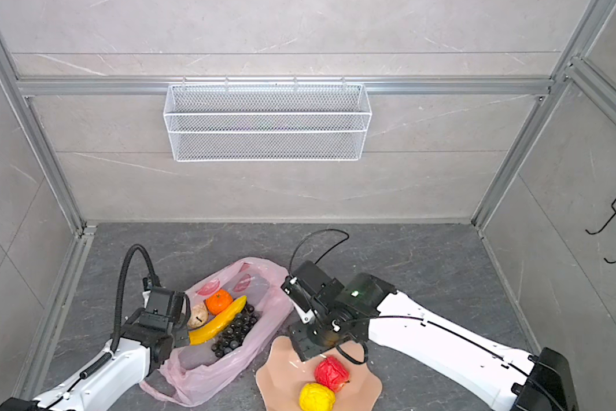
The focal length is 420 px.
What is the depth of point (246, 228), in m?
1.22
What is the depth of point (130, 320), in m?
0.71
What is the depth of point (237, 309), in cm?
98.8
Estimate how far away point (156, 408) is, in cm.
88.9
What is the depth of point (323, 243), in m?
1.19
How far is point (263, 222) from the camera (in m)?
1.24
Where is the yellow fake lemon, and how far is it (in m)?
(314, 397), 0.838 m
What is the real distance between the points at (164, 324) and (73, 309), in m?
0.46
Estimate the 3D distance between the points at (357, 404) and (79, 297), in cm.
71.9
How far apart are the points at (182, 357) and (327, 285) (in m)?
0.47
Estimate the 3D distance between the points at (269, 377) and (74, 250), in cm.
71.5
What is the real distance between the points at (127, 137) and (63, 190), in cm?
25.3
